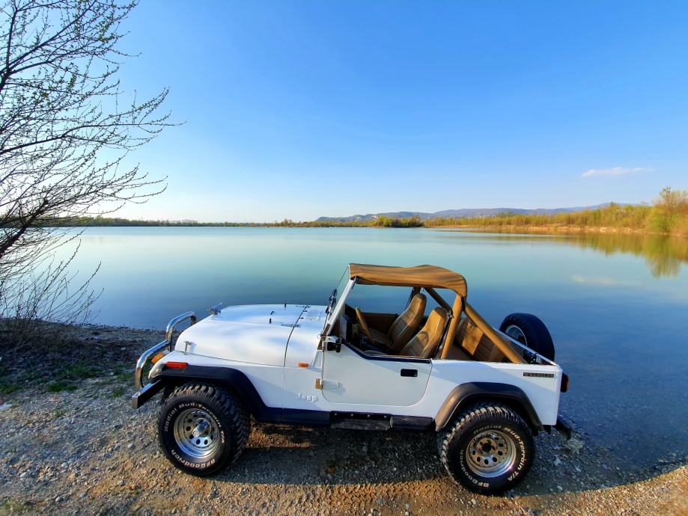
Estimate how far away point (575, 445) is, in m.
3.23
